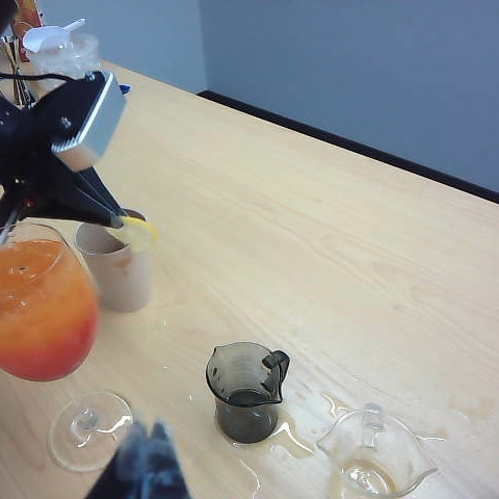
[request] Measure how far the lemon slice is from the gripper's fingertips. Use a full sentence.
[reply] The lemon slice sits 0.343 m from the gripper's fingertips.
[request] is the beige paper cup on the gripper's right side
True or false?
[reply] false
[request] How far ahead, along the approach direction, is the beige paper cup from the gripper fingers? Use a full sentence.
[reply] Measured along the approach axis, the fingertips are short of the beige paper cup by 0.320 m.
